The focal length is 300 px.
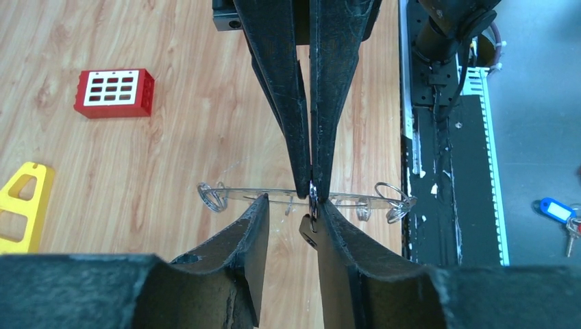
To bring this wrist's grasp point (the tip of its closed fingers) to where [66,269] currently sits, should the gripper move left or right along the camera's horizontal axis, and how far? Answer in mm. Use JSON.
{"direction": "left", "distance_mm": 25}

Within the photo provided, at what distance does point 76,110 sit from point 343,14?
0.470m

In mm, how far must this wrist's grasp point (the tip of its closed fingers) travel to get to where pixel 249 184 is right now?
276

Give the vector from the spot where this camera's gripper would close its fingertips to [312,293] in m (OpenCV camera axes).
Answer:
(0.022, 0.144, 0.230)

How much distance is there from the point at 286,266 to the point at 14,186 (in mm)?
393

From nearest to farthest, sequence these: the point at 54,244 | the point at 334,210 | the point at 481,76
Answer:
1. the point at 334,210
2. the point at 54,244
3. the point at 481,76

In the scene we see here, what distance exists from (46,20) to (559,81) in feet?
2.776

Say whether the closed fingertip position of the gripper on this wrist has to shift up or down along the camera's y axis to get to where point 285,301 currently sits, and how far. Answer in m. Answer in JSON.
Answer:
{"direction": "down", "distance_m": 0.154}

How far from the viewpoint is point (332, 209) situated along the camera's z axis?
123mm

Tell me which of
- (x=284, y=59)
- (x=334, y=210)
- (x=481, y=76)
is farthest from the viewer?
(x=481, y=76)

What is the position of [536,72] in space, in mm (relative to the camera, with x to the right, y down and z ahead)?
(380, -149, 462)

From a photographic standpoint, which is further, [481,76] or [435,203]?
[481,76]

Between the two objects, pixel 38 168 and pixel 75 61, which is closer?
pixel 38 168

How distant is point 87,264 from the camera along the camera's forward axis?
0.110ft

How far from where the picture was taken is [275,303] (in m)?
0.375

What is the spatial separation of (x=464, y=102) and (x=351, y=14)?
432 mm

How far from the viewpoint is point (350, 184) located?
41.7 centimetres

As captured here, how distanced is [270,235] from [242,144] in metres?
0.137

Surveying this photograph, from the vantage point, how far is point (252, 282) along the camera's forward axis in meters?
0.088

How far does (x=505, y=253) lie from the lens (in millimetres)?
387

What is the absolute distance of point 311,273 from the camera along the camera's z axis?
385 millimetres

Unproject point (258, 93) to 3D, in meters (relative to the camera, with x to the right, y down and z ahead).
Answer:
(-0.057, -0.114, 0.457)

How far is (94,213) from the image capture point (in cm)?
40.9

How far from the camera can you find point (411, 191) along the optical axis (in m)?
0.414

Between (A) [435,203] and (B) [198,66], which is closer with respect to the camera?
(A) [435,203]

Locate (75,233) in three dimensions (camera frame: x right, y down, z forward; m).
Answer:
(-0.303, 0.090, 0.402)

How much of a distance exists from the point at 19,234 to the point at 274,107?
1.575ft
